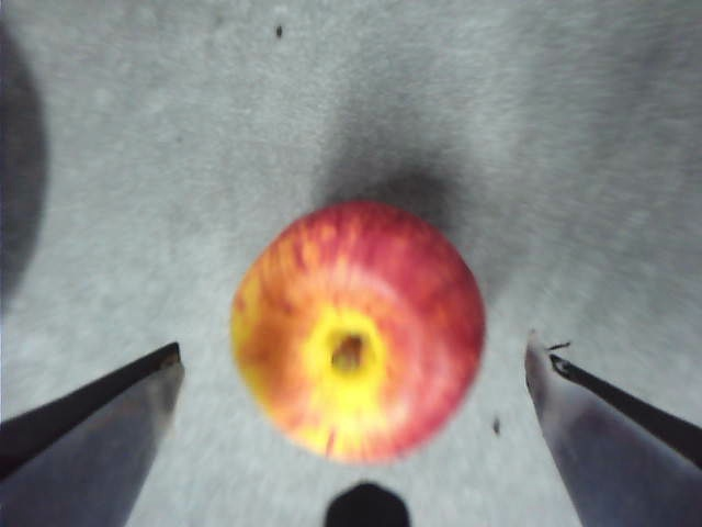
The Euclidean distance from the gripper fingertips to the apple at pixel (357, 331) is 11 millimeters.
